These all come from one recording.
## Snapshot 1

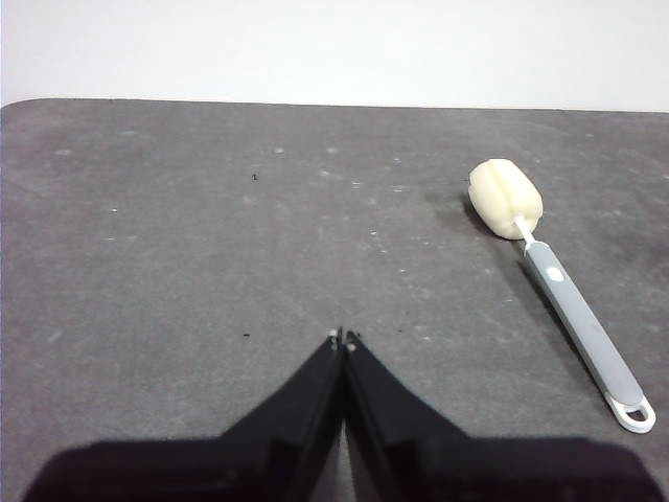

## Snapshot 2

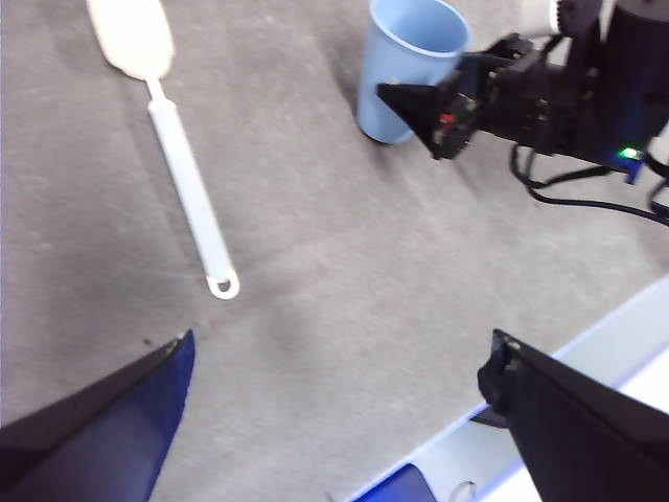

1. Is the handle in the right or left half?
Left.
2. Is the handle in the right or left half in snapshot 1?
Right.
